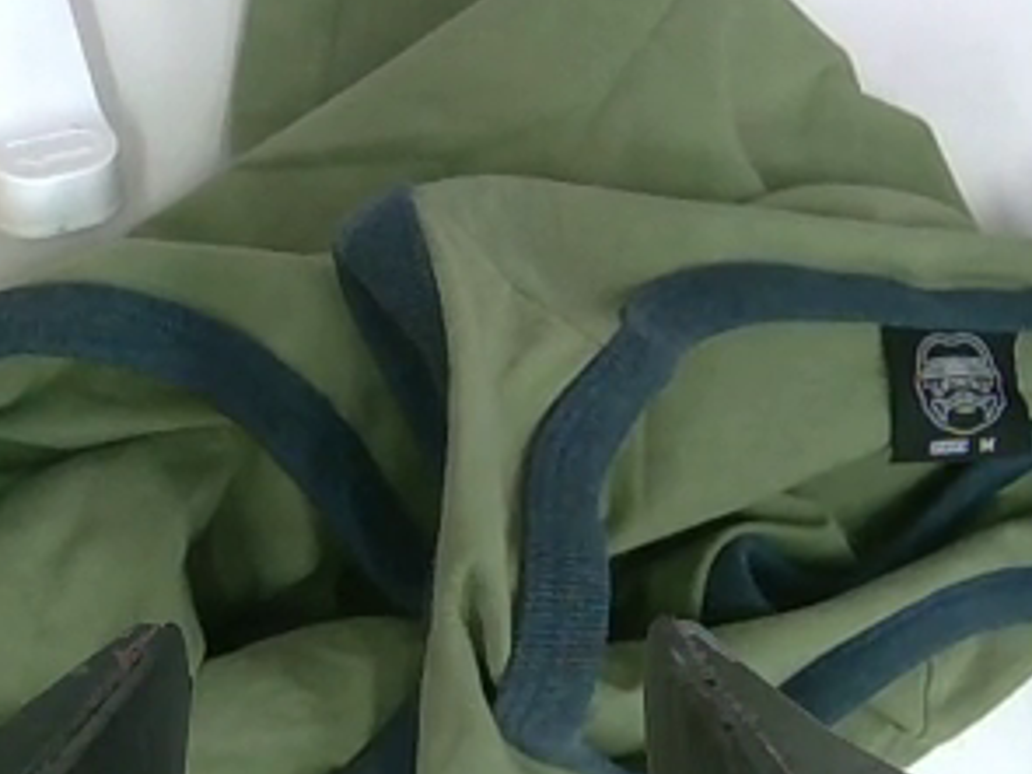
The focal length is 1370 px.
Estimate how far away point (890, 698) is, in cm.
36.2
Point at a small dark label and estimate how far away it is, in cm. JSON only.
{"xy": [956, 390], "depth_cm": 32.9}
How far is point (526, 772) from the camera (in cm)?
25.7
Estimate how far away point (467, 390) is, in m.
0.222
